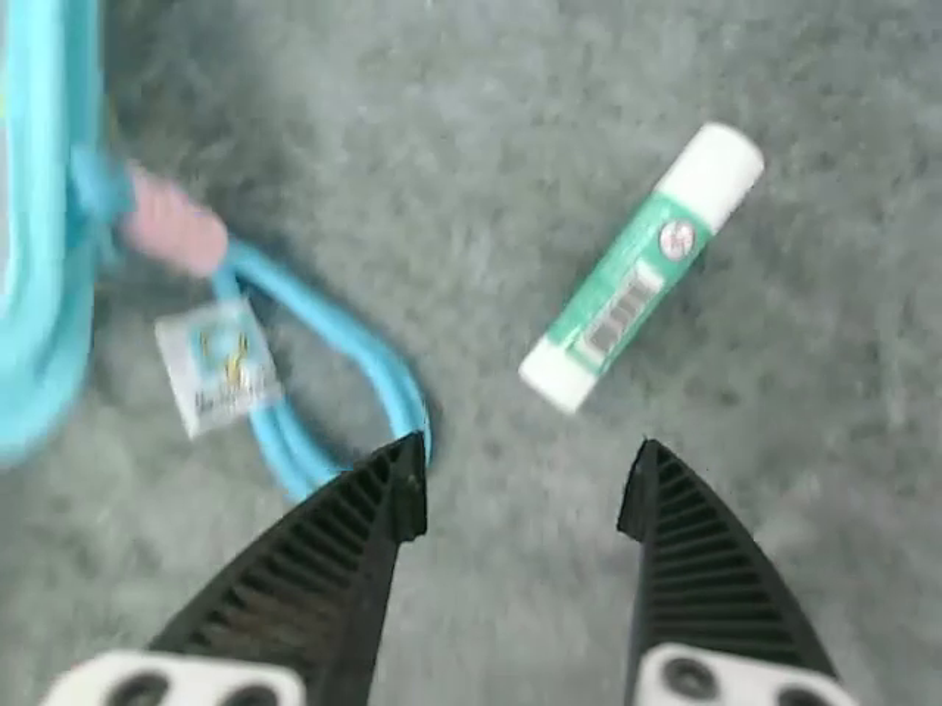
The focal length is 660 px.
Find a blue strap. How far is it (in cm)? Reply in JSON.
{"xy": [318, 390], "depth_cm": 19.4}
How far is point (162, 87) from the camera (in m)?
0.188
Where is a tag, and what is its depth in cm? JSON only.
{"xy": [217, 368], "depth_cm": 19.3}
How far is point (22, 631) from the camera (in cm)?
19.8
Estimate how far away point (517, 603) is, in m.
0.197
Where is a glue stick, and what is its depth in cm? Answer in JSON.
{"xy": [641, 266], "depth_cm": 18.2}
